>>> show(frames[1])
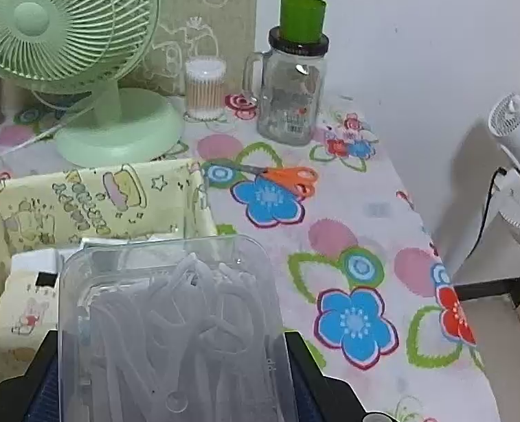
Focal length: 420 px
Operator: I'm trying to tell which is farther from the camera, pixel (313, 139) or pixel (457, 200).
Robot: Pixel (457, 200).
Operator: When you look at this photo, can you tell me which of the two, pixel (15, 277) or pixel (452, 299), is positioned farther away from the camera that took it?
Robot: Pixel (452, 299).
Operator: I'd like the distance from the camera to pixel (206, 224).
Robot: 30.0 cm.
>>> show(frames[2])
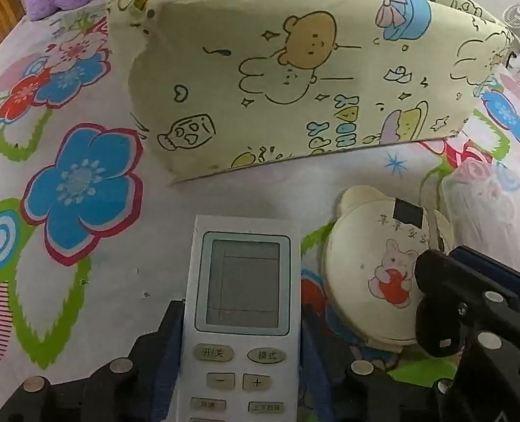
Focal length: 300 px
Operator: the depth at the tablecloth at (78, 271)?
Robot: 12.7 cm.
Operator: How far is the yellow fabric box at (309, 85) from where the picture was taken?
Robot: 11.0 cm.
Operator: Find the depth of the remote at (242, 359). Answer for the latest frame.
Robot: 9.6 cm.
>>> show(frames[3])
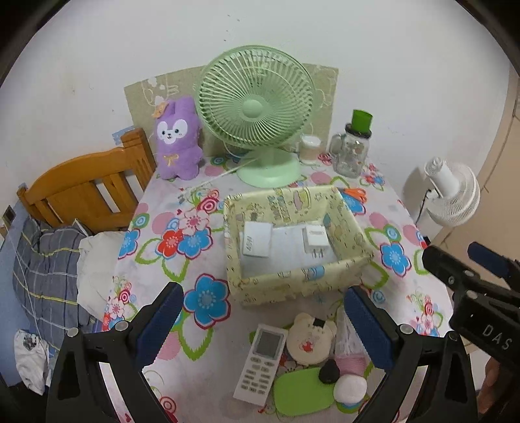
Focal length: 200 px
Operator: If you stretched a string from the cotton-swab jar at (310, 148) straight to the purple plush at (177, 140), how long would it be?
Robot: 35.2 cm.
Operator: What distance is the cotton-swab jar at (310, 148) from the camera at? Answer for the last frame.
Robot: 50.5 cm.
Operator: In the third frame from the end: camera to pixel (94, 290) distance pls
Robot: 11.1 cm.
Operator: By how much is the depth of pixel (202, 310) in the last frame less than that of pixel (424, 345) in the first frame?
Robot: 6.6 cm.
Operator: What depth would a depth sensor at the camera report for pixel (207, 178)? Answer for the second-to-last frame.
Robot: 15.4 cm.
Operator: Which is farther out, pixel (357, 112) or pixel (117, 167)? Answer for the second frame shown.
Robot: Pixel (117, 167).
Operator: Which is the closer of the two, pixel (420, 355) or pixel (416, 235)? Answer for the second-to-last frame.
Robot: Pixel (420, 355).
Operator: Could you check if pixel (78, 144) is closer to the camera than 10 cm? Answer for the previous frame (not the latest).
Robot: No.
